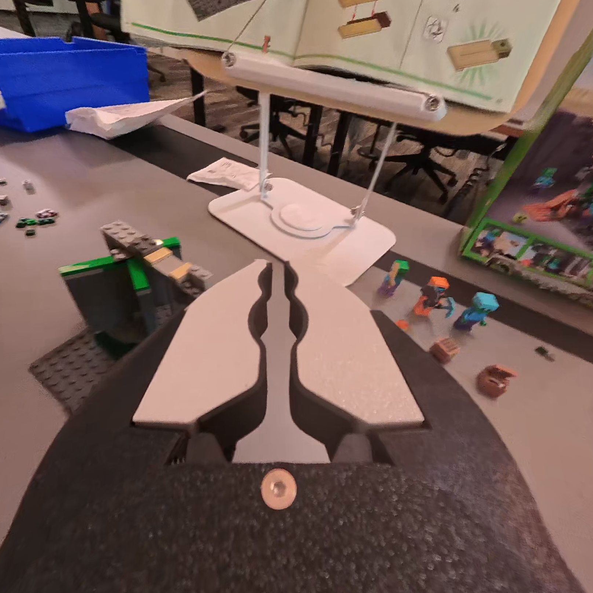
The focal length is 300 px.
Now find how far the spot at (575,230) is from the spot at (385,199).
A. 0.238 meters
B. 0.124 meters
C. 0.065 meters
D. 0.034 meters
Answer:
A
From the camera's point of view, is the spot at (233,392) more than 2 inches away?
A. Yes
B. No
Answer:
A
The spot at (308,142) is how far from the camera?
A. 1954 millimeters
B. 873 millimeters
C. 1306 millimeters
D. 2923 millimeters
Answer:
A
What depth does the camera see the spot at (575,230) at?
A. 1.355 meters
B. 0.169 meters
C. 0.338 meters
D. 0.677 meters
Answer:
C
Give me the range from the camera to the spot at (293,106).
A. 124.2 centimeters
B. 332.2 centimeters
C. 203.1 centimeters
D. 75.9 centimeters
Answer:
C
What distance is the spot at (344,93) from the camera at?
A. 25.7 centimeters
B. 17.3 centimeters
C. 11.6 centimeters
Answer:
A
